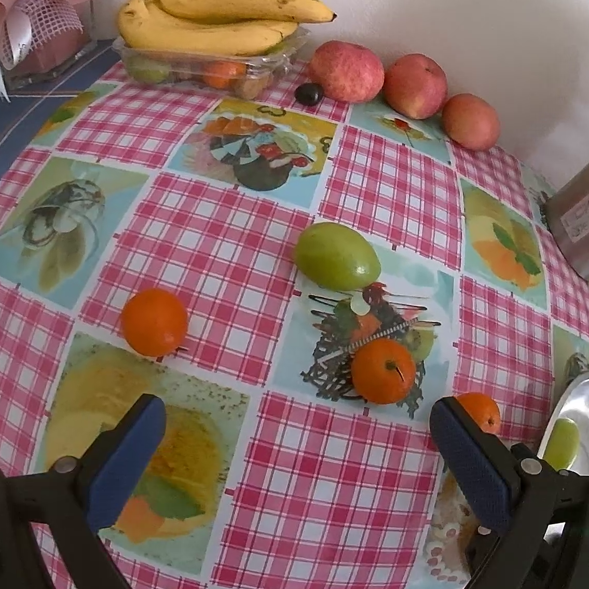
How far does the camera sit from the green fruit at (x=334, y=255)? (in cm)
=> 17.4
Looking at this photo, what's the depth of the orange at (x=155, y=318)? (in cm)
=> 14.6
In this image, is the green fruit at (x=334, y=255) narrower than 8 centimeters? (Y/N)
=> Y
